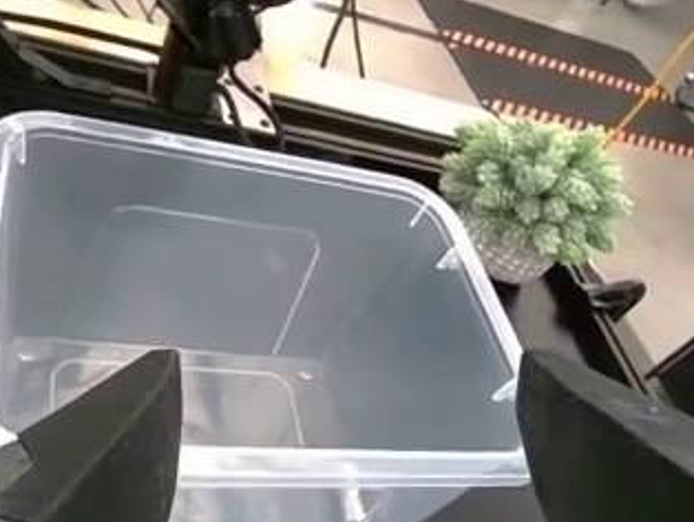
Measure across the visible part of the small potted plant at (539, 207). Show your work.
Actual size ≈ 13.1 cm
Opposite edges: (509, 117), (557, 262)
Size in the image = sqrt((557 - 509)^2 + (262 - 117)^2) = 153 px
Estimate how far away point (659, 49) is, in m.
4.385
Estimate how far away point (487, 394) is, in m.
0.354
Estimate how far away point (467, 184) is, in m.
0.594
